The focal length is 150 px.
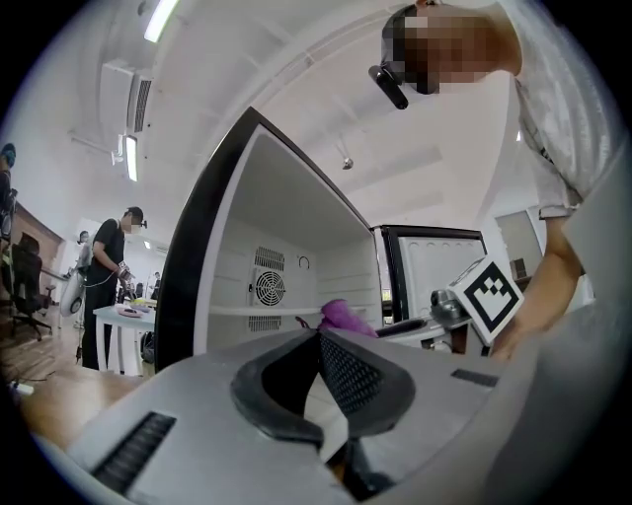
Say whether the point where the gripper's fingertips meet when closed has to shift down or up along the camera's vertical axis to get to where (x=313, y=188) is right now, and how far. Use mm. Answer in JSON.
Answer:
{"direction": "up", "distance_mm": 159}

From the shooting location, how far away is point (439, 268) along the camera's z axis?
0.361 metres

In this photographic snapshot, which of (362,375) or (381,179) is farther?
(381,179)

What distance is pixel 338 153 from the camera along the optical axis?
2.553m

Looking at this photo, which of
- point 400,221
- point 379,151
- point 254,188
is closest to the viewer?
point 254,188

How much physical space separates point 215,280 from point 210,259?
0.219 m

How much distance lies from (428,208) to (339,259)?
4546 mm

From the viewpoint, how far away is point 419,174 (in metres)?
2.811

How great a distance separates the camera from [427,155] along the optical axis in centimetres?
238.0

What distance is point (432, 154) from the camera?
2329 mm

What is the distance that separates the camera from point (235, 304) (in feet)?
0.898

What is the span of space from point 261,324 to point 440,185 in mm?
4540

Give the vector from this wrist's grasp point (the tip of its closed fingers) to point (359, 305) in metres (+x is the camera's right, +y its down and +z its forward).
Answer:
(0.106, 0.088, 0.261)

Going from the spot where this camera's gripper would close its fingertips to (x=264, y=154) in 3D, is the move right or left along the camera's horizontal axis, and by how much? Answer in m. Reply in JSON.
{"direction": "left", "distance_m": 0.077}

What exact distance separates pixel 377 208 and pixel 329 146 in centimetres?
209.8

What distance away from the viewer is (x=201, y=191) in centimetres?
8.3

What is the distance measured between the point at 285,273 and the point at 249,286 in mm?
114

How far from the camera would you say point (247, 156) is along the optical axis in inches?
4.69

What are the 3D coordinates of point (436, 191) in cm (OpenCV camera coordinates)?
(309.6, -155.0, 307.0)

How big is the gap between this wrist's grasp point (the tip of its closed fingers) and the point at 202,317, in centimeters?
8.5

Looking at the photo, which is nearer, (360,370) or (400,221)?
(360,370)

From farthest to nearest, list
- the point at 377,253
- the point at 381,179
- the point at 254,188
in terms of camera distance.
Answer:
the point at 381,179 > the point at 377,253 > the point at 254,188

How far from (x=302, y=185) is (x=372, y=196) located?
12.435 feet

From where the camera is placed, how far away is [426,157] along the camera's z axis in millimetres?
2417

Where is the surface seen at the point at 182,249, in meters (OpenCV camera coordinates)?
(-0.078, -0.002, 0.069)

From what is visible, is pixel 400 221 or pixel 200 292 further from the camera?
pixel 400 221

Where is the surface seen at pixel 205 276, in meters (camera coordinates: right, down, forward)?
(-0.067, 0.015, 0.078)
